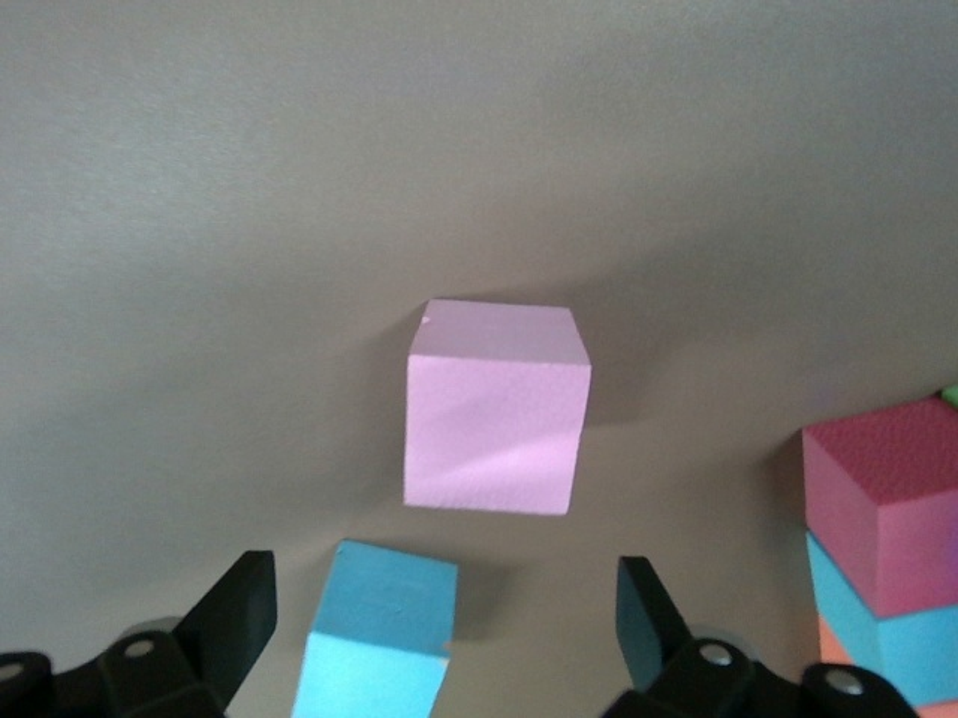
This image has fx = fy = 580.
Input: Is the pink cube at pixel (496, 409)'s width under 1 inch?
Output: No
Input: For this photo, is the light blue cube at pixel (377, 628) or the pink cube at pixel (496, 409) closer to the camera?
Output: In this photo, of the light blue cube at pixel (377, 628) and the pink cube at pixel (496, 409), the one closer to the camera is the pink cube.
